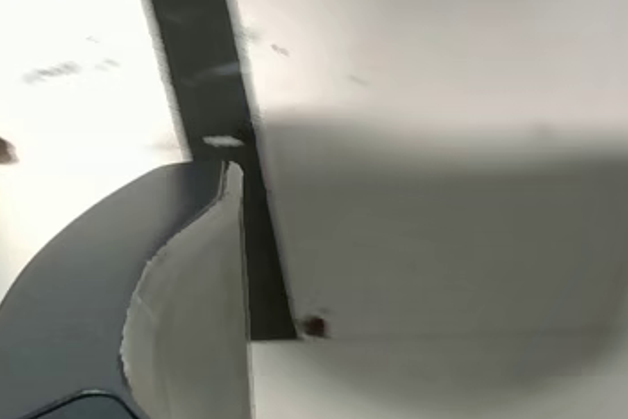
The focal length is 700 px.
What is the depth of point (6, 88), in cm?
17.9
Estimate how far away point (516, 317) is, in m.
0.20
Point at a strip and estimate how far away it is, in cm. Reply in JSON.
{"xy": [194, 20], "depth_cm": 16.2}
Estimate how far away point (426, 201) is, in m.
0.18
